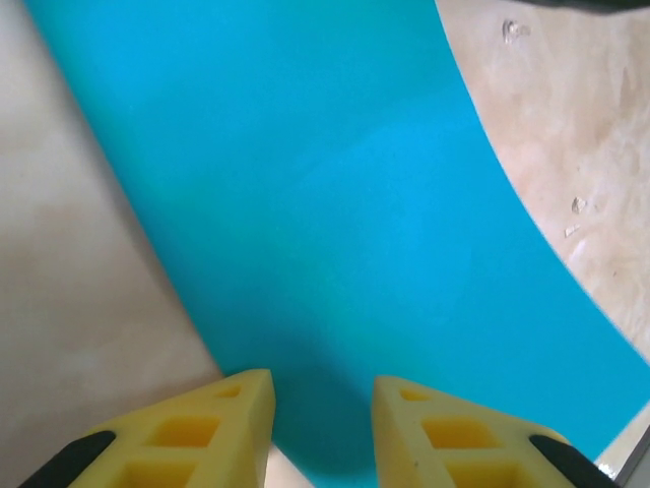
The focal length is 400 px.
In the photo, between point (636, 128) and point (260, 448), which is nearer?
point (260, 448)

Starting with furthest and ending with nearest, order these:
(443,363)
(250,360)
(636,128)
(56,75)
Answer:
1. (636,128)
2. (443,363)
3. (250,360)
4. (56,75)

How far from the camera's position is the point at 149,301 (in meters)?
0.079

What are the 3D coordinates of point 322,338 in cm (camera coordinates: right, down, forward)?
(0.1, 2.2, 9.7)

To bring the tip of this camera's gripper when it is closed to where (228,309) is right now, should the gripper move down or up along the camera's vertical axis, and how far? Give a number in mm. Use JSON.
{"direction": "up", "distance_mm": 21}

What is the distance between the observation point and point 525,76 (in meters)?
0.129

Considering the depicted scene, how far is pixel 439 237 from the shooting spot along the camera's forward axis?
0.375 feet

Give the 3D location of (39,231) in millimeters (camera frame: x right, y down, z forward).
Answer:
(-48, -3, 69)

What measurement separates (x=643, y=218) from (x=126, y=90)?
0.216 m

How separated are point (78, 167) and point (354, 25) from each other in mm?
68

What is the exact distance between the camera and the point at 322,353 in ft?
0.320

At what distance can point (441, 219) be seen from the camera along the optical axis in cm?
11.4

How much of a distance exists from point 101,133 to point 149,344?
0.041m

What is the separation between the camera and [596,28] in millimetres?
147

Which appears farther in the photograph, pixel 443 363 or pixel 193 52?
pixel 443 363

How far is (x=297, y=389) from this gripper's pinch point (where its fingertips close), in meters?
0.006

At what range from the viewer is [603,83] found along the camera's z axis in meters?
0.154

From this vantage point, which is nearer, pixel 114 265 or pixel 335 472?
pixel 114 265

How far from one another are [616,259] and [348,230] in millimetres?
146

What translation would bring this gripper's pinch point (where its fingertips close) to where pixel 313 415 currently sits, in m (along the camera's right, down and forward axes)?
(-0.002, 0.007, 0.005)

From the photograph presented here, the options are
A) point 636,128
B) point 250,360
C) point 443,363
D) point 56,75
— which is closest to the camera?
point 56,75

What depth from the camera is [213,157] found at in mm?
80

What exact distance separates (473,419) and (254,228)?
5.6 cm

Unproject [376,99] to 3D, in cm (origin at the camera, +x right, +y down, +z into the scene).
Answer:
(1.4, -3.7, 9.9)

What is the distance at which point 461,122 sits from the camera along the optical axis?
4.54 inches

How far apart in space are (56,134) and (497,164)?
0.385ft

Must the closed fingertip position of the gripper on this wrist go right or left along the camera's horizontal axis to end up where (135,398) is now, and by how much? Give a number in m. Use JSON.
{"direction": "left", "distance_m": 0.038}
